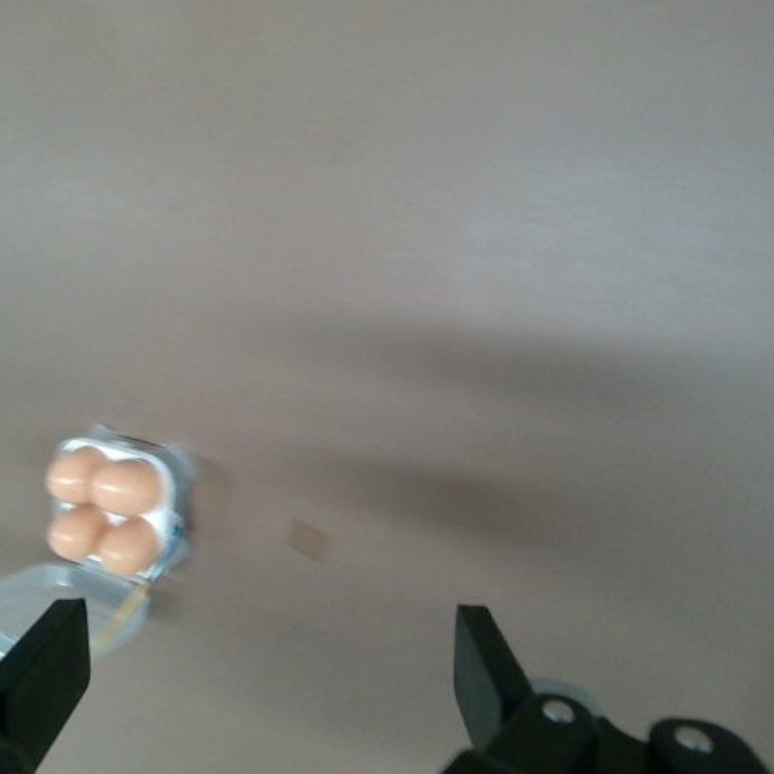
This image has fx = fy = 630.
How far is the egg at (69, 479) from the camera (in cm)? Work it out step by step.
True size ~ 4.1 cm
Edge pixels: (60, 498), (85, 448)
Apparent size = sqrt((85 - 60)**2 + (498 - 448)**2) = 56 px
Depth = focal length * true size / apparent size = 630 * 4.1 / 56 = 46.1 cm
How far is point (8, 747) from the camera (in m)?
0.095
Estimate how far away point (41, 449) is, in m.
0.530
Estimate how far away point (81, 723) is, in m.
0.559
